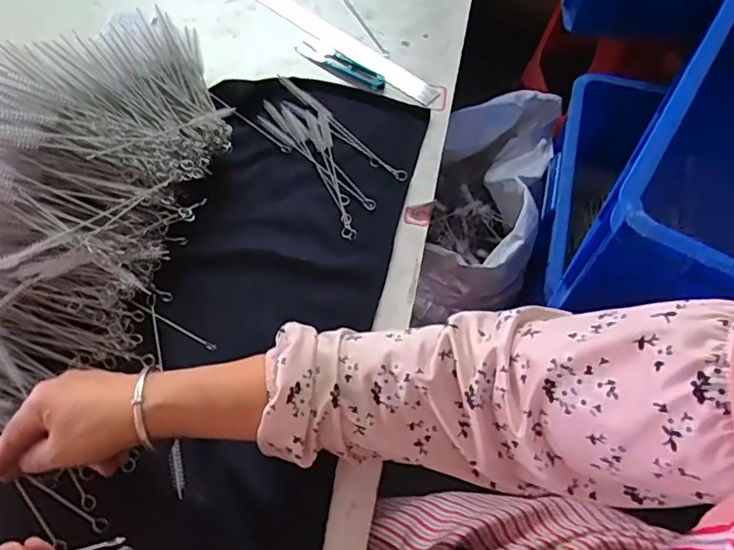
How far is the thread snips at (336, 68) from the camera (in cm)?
66.6
